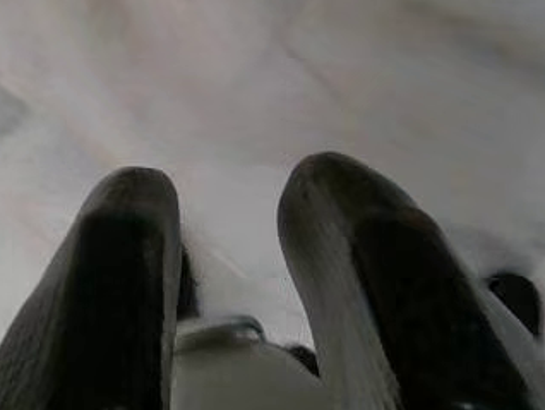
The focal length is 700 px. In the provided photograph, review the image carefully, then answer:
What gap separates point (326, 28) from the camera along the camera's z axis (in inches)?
25.67

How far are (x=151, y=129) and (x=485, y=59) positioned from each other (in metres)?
0.32

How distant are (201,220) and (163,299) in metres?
0.57

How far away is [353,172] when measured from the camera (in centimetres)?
9.4

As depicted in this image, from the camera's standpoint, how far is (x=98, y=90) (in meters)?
0.63

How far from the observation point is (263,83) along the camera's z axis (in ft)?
2.12

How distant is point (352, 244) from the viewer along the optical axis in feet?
0.25

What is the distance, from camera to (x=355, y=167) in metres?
0.10

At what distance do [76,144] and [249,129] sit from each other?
0.526 ft

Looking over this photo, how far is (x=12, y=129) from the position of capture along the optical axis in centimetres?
62.0

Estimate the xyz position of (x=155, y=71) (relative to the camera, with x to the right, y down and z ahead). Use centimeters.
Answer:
(-10.9, -12.4, 63.5)

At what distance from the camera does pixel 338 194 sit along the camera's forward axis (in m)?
0.09

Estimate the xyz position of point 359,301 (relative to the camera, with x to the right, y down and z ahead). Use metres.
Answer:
(0.008, 0.009, 0.070)

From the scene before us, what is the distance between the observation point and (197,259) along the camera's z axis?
25.14 inches

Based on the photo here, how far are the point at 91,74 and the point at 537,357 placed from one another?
0.61 meters

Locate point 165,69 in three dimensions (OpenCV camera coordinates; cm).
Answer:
(-9.9, -12.5, 63.6)
